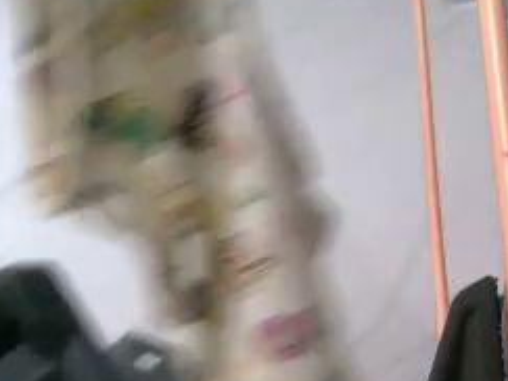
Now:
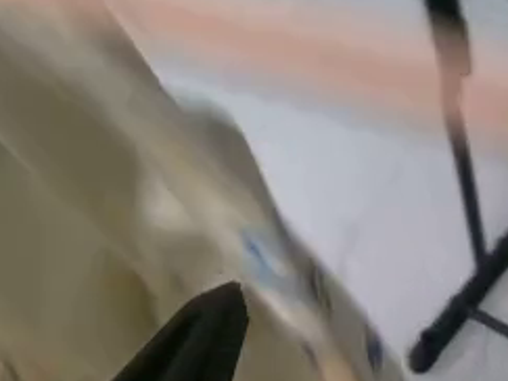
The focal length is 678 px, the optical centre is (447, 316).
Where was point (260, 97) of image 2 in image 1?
[384, 102]
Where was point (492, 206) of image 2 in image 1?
out of view
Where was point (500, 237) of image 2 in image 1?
out of view
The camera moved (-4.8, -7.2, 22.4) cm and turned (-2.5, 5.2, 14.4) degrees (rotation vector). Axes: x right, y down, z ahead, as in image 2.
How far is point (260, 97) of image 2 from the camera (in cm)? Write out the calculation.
Same point in image 1: (384, 102)
Lens distortion: small
Without the rotation = (384, 102) rotated by (2.5, -5.2, -14.4) degrees = (264, 97)
Shift in x = 264 − 260 = 4 px, too small to triangulate
Depth ≈ 154.9 cm
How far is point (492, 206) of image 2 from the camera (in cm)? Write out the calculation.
Same point in image 1: out of view, so can't triangulate
Depth ≈ 128.8 cm
